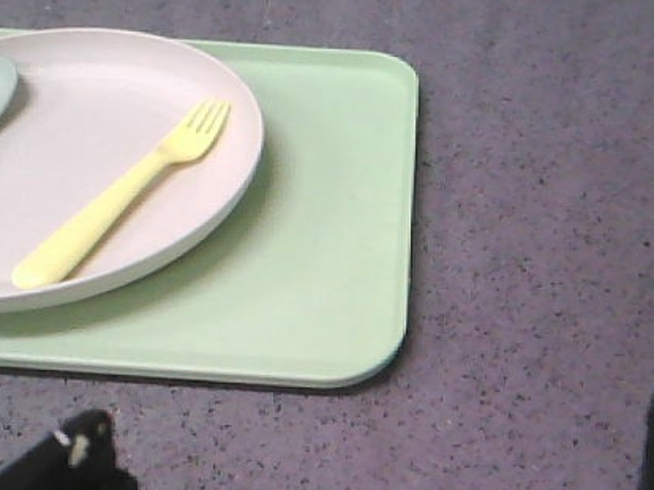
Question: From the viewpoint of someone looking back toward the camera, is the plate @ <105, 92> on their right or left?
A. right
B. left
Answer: A

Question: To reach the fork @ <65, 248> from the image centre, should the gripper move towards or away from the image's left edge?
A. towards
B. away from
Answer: A

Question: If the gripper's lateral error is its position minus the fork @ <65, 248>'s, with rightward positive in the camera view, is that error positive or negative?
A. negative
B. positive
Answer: B

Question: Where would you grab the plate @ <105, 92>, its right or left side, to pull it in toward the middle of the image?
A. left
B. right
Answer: B

